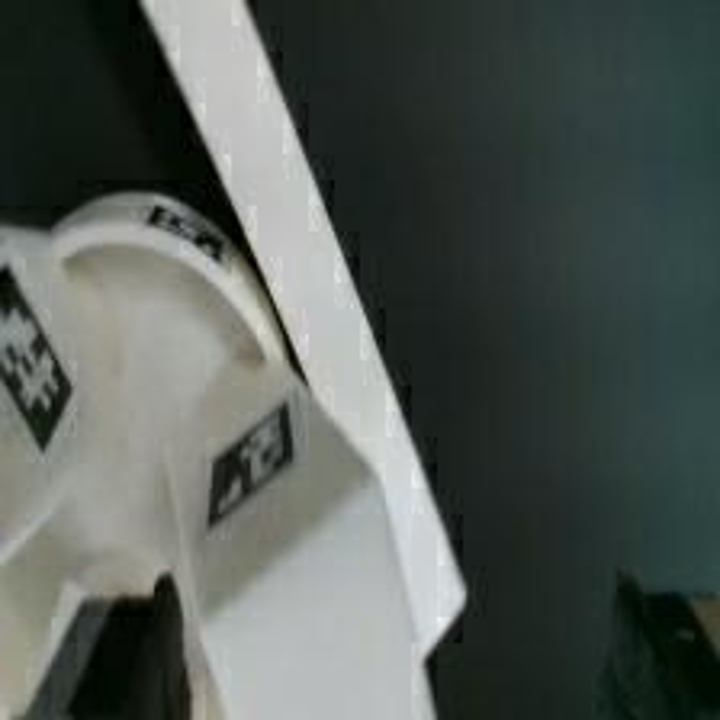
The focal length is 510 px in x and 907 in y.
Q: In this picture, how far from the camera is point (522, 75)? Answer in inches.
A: approx. 6.9 inches
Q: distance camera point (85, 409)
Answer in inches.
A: approx. 4.6 inches
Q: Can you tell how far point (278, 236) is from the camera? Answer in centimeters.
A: approx. 13.6 centimeters
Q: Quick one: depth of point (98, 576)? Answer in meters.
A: approx. 0.160 meters
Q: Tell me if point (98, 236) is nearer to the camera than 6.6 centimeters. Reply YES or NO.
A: NO
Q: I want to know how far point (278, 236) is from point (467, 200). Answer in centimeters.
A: approx. 7.4 centimeters
